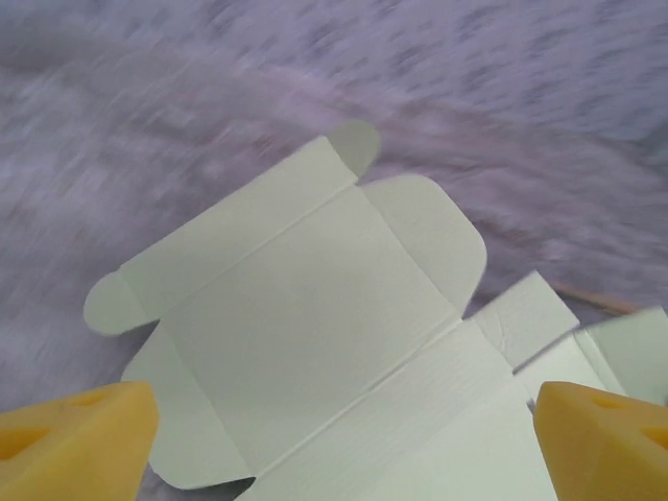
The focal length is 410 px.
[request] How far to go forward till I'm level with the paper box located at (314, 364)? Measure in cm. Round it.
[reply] 11
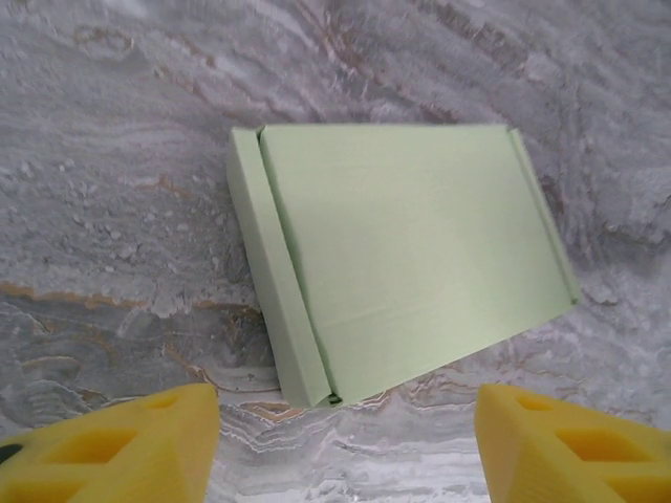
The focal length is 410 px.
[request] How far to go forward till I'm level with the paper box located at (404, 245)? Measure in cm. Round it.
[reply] 8
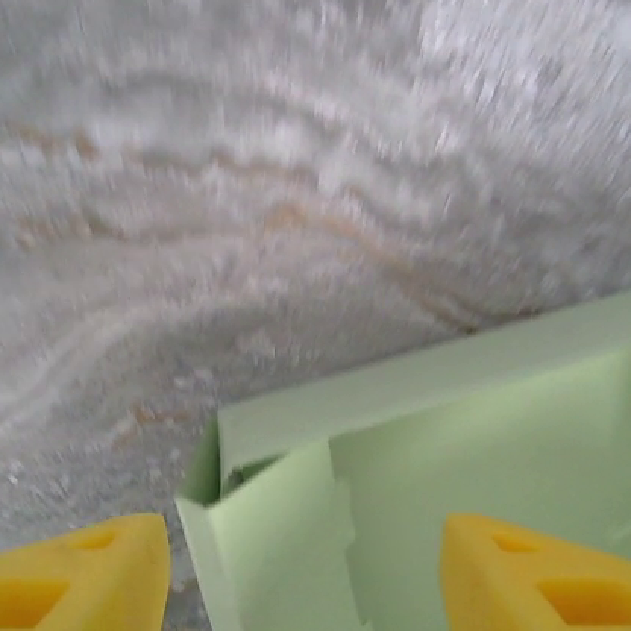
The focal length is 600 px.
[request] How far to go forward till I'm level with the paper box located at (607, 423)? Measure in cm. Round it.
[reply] 9
